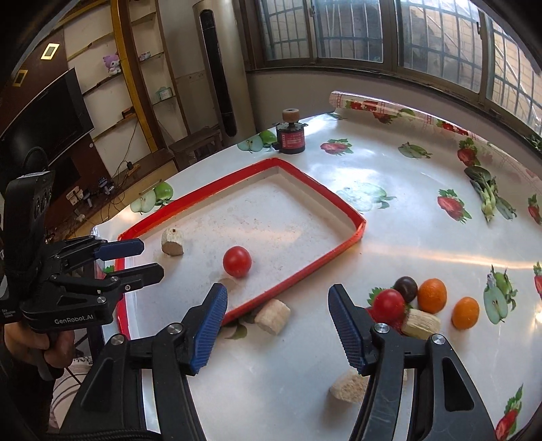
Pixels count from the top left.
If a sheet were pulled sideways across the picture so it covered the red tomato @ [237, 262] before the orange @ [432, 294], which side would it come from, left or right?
Left.
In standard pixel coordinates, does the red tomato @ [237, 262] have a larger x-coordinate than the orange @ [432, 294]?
No.
